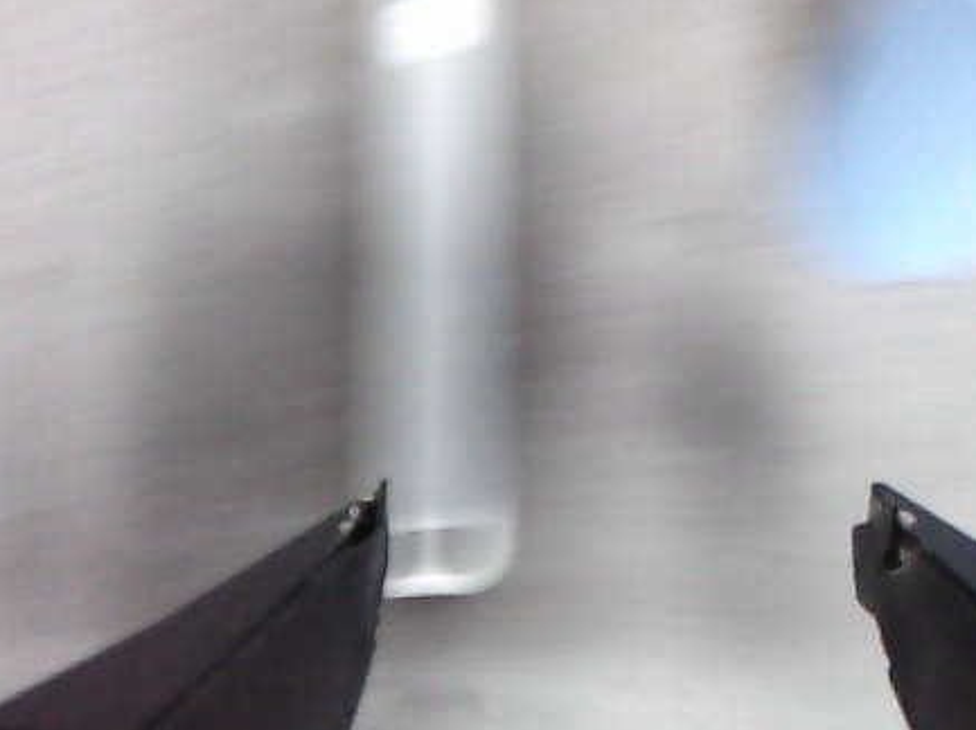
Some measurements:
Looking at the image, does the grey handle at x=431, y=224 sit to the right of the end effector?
nope
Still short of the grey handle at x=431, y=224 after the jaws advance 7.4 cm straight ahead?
yep
